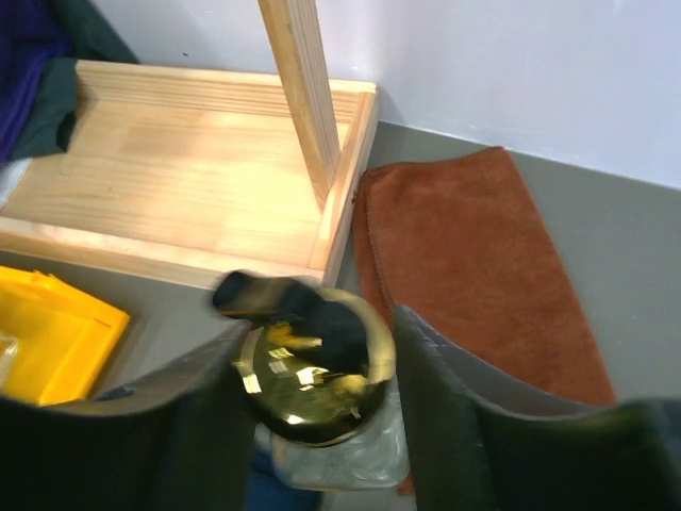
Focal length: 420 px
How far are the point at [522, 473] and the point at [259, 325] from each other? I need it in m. approximately 0.084 m
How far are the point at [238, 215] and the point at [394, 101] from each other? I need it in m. approximately 0.206 m
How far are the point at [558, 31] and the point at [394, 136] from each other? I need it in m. approximately 0.185 m
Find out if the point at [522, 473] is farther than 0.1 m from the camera no
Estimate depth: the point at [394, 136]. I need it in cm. approximately 46.5 cm
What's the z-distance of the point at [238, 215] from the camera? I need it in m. approximately 0.429 m
